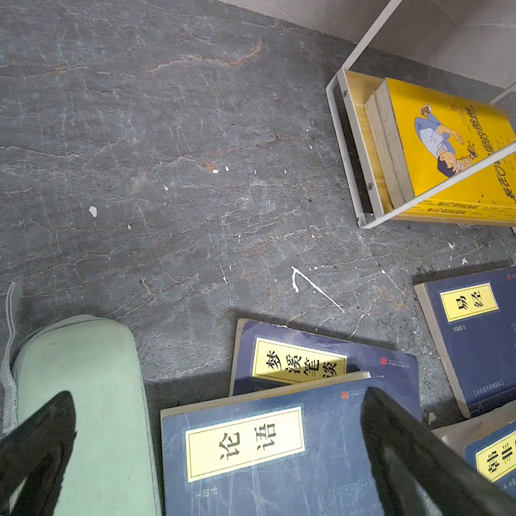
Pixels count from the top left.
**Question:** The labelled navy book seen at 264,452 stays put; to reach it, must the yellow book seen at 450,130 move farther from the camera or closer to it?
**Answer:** Closer

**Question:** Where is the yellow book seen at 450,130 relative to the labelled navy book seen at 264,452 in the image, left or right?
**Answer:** Right

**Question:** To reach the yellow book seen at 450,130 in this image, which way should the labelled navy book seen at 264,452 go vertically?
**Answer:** Up

